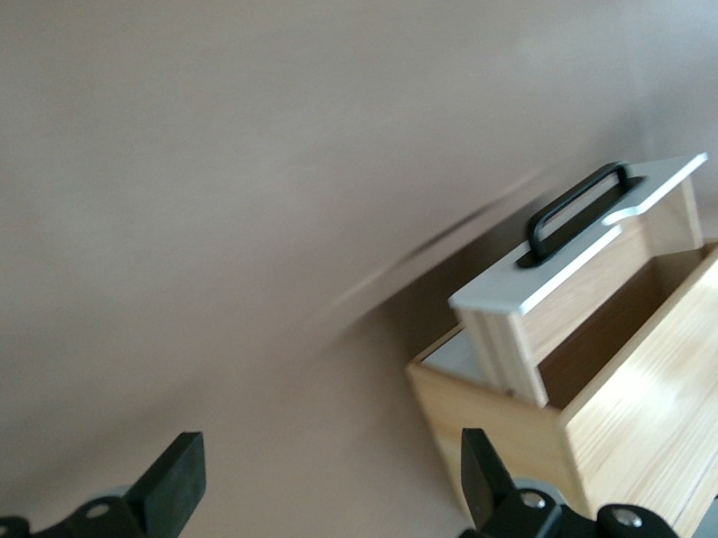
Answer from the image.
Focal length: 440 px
the handle at [540, 252] along-axis offset from the jaw tips (m): 0.236
gripper lateral delta to the handle at [540, 252] (m): right 0.171
the handle at [540, 252] vertical offset from gripper line, gripper frame (m): up 0.061
